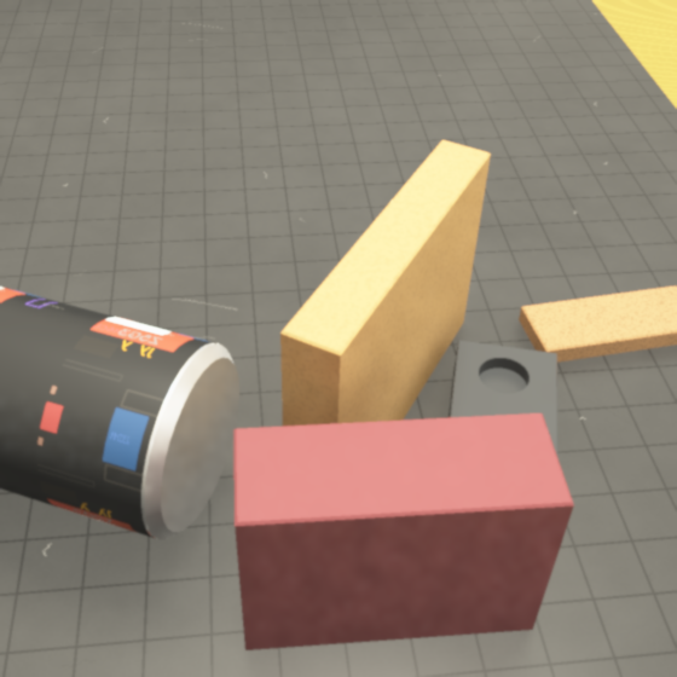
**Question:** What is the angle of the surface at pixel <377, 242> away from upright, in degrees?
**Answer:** 90

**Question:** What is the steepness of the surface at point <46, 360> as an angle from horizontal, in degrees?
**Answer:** 16

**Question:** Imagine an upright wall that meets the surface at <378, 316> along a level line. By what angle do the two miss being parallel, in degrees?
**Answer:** 1

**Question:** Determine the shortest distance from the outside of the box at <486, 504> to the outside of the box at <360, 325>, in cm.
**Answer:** 0.9

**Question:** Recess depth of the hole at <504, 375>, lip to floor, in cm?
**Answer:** 0.7

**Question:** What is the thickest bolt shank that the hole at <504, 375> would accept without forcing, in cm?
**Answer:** 2.2

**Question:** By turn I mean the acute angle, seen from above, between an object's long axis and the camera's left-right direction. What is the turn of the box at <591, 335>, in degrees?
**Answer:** 13

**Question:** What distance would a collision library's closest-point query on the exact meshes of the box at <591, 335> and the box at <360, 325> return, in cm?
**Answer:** 2.7

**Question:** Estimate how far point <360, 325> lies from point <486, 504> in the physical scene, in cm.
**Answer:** 7.0

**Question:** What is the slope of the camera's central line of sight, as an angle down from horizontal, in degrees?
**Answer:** 43

